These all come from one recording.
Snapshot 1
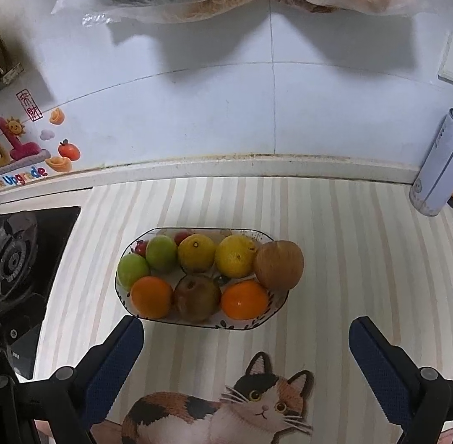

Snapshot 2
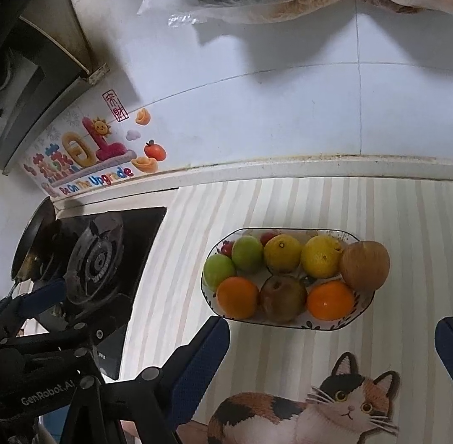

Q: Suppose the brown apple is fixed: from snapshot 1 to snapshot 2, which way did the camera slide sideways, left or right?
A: left
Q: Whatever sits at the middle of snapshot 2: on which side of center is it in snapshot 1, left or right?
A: left
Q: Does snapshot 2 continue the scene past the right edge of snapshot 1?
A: no
